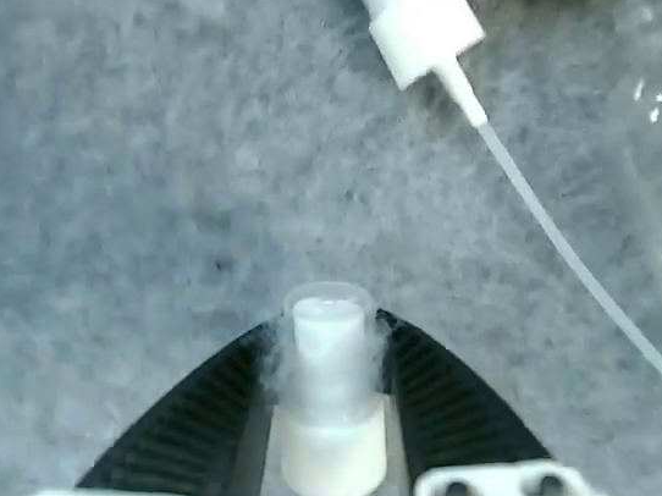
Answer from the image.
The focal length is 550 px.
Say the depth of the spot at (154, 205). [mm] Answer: ~157 mm.
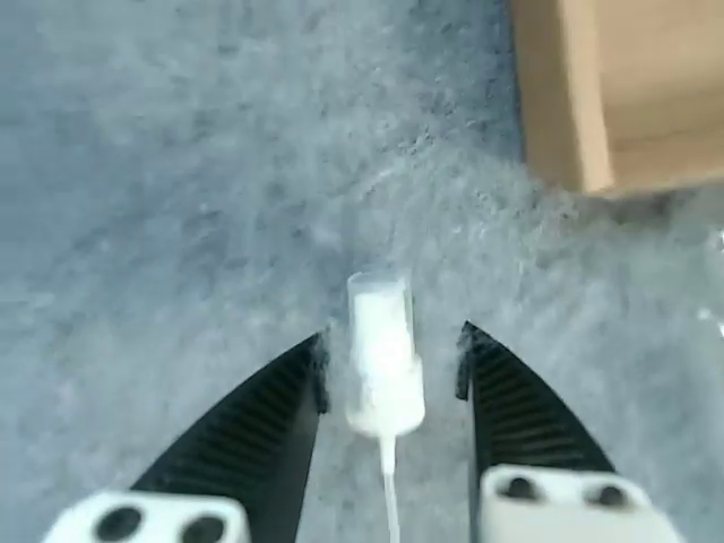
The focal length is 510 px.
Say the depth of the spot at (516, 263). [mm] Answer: ~146 mm.
